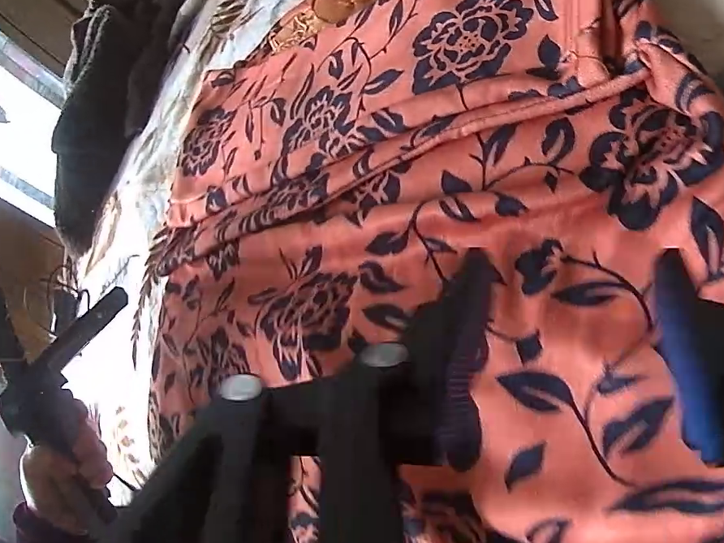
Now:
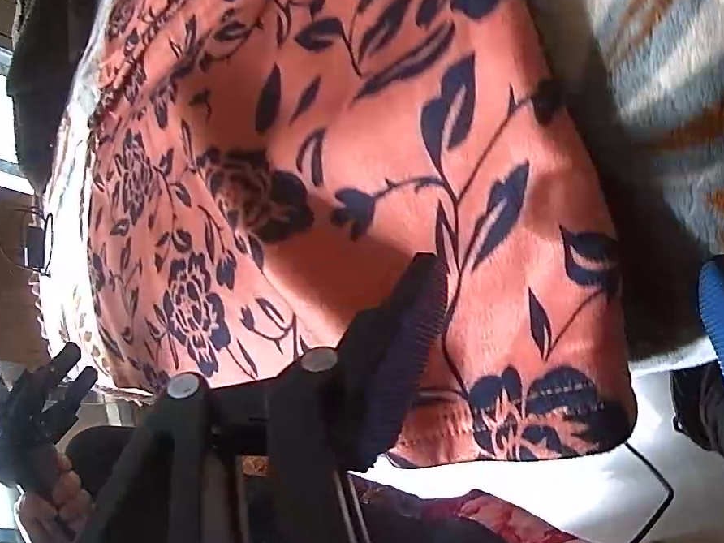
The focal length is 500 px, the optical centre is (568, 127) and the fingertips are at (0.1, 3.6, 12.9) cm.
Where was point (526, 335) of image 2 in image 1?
out of view
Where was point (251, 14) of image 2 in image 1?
[414, 298]
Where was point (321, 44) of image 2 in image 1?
[540, 404]
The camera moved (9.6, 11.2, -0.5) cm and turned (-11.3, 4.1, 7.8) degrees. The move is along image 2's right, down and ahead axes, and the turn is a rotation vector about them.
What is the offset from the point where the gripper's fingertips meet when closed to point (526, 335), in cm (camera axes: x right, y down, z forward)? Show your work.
Match in image 1: out of view, so can't triangulate
Estimated depth ≈ 13.4 cm
Right of the camera ≈ -1.2 cm
Down from the camera ≈ 5.9 cm
Offset = (right, down, depth) - fingertips = (-1.2, 5.9, 13.4) - (0.1, 3.6, 12.9) = (-1.3, 2.3, 0.5) cm
Between the fingers? no
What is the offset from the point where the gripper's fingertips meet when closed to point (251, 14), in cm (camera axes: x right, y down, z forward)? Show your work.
Match in image 1: (414, 298)
Lens distortion: too large to triangulate
Estimated depth ≈ 22.7 cm
Right of the camera ≈ -17.3 cm
Down from the camera ≈ -6.2 cm
Offset = (right, down, depth) - fingertips = (-17.3, -6.2, 22.7) - (0.1, 3.6, 12.9) = (-17.4, -9.8, 9.8) cm
Between the fingers? no
